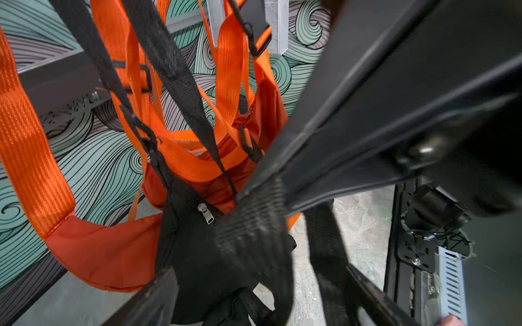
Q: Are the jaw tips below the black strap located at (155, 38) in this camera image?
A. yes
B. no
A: A
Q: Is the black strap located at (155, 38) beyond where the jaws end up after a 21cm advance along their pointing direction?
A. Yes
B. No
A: B
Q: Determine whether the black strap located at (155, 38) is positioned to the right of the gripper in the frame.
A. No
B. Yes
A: A
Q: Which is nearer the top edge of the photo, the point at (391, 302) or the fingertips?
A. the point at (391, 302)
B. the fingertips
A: B
